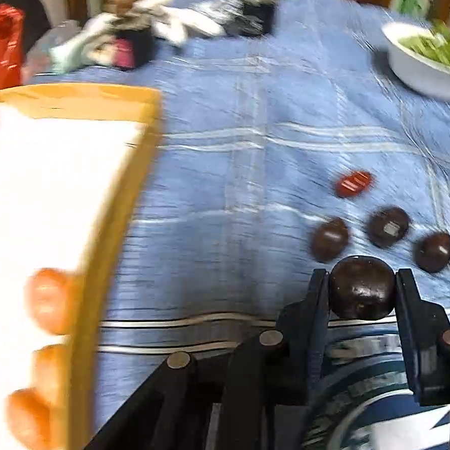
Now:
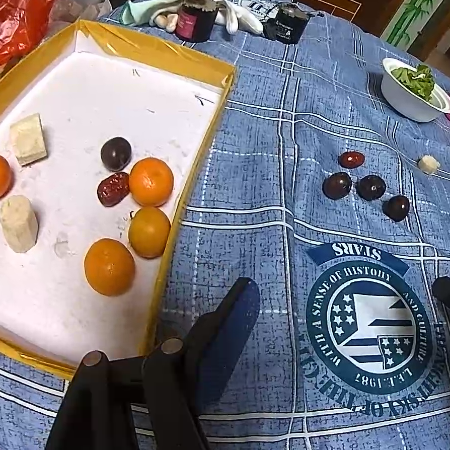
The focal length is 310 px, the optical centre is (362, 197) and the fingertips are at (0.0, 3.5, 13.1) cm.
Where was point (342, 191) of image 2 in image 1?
[337, 251]
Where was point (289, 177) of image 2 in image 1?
[245, 249]
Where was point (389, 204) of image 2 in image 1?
[421, 247]
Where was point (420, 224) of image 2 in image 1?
out of view
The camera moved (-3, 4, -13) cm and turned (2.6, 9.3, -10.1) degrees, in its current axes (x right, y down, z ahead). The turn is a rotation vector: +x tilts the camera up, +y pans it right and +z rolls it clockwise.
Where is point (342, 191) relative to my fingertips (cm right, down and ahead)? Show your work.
In image 1: (337, 251)
Lens distortion: small
With the camera's turn undone = (337, 251) rotated by (-2.6, -9.3, 10.1) degrees = (274, 257)
Disparity in x = 274 - 342 = -68 px
Pixels from centre = 274 - 362 = -88 px
Depth = (focal length * move right - pixels from centre * move ahead) / disparity = (310 * (-3) - (-88) * (-13)) / (-68) = (-930 - 1144) / (-68) = -2074 / (-68) = 30.5 cm
Right of the camera = (x - centre x) * depth / focal length = (342 - 362) * 30.5 / 310 = -2.0 cm
Down from the camera = (y - centre y) * depth / focal length = (191 - 197) * 30.5 / 310 = -0.6 cm
From the fingertips = (right, down, depth) - fingertips = (-2.0, -0.6, 30.5) - (0.0, 3.5, 13.1) = (-2.0, -4.1, 17.4) cm
If I closed now, would that point be between the fingertips? no
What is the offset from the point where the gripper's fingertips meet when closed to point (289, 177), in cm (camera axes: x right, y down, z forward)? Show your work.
In image 1: (245, 249)
Lens distortion: small
With the camera's turn undone = (245, 249) rotated by (-2.6, -9.3, 10.1) degrees = (173, 240)
Disparity in x = 173 - 289 = -116 px
Pixels from centre = 173 - 362 = -189 px
Depth = (focal length * move right - pixels from centre * move ahead) / disparity = (310 * (-3) - (-189) * (-13)) / (-116) = (-930 - 2457) / (-116) = -3387 / (-116) = 29.2 cm
Right of the camera: about -7.1 cm
Down from the camera: about -1.9 cm
From the fingertips = (right, down, depth) - fingertips = (-7.1, -1.9, 29.2) - (0.0, 3.5, 13.1) = (-7.1, -5.4, 16.1) cm
If I closed now, would that point be between the fingertips? no
